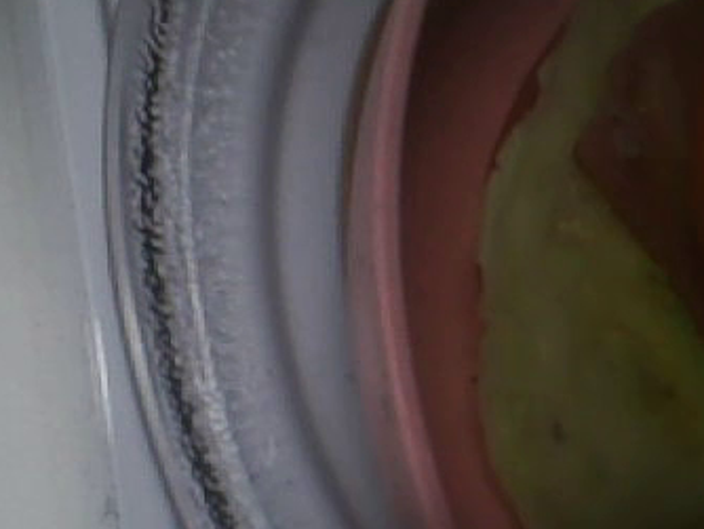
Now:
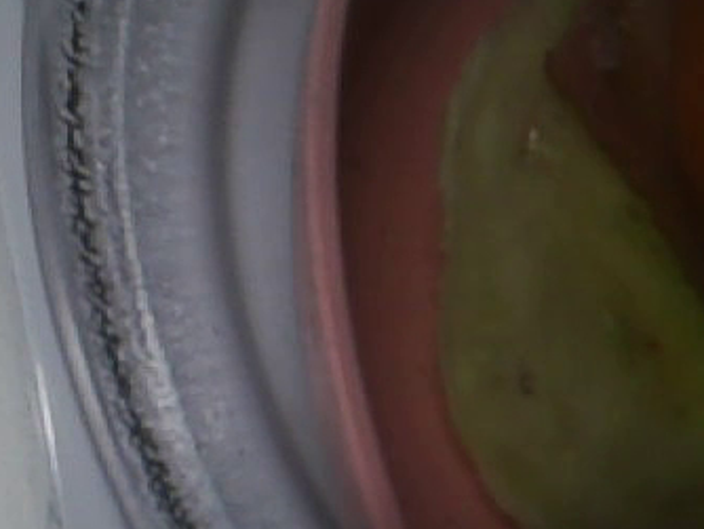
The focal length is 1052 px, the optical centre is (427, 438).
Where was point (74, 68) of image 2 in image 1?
[153, 140]
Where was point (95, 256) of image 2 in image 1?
[164, 305]
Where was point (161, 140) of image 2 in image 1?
[224, 203]
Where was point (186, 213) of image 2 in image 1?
[243, 269]
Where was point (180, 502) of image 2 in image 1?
[235, 527]
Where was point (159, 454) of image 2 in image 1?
[217, 484]
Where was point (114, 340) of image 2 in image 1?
[180, 382]
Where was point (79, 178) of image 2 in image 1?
[153, 238]
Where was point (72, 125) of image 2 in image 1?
[150, 191]
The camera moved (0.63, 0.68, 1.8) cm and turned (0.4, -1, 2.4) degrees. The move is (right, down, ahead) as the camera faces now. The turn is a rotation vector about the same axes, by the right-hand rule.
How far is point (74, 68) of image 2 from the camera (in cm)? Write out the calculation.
Same point in image 1: (153, 140)
Lens distortion: small
Corrected for the turn = (153, 140) rotated by (-0.4, 1, -2.4) degrees = (161, 160)
Shift in y = 160 - 68 = 92 px
Pixels from centre = 160 - 438 = -278 px
Depth = (focal length · move down - pixels from centre · move ahead) / shift = (1052 · 0.68 - (-278) · 1.8) / 92 = (715.36 - (-500.4)) / 92 = 1215.76 / 92 = 13.2 cm
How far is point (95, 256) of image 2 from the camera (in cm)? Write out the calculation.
Same point in image 1: (164, 305)
Lens distortion: small
Corrected for the turn = (164, 305) rotated by (-0.4, 1, -2.4) degrees = (178, 324)
Shift in x = 178 - 95 = 83 px
Pixels from centre = 178 - 427 = -249 px
Depth = (focal length · move right - pixels from centre · move ahead) / shift = (1052 · 0.63 - (-249) · 1.8) / 83 = (662.76 - (-448.2)) / 83 = 1110.96 / 83 = 13.4 cm
